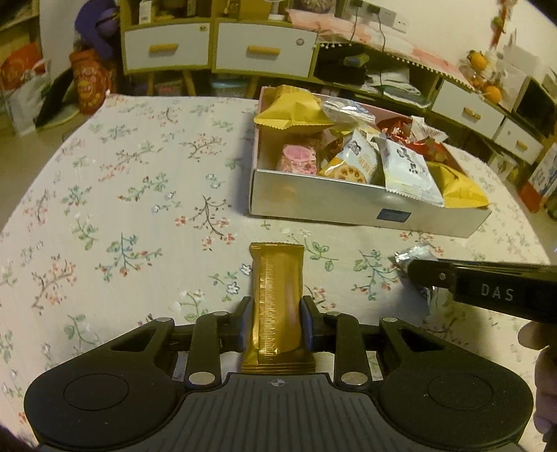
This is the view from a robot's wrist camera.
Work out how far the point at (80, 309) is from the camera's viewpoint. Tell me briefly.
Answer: About 143 millimeters from the camera.
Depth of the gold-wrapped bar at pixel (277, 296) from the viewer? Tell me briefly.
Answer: About 150 millimeters.
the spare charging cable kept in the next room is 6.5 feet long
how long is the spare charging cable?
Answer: the spare charging cable is 6.5 feet long.
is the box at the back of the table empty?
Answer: no, it's full of packets
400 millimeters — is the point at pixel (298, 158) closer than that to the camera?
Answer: yes
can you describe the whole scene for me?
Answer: a black gripper reaches over a table covered in a pale floral cloth, with a gold-wrapped bar between its jaws. behind it is an open box full of colorful packets, and another dark robotic arm or gripper comes in from the right holding something silvery. furniture with white drawers and some orange fruit can be seen in the background.
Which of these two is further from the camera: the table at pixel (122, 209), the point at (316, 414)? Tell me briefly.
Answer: Looks like the table at pixel (122, 209).
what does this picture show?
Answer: a black gripper around a gold-wrapped bar on a flower-patterned tablecloth, with a box of assorted packets behind it.
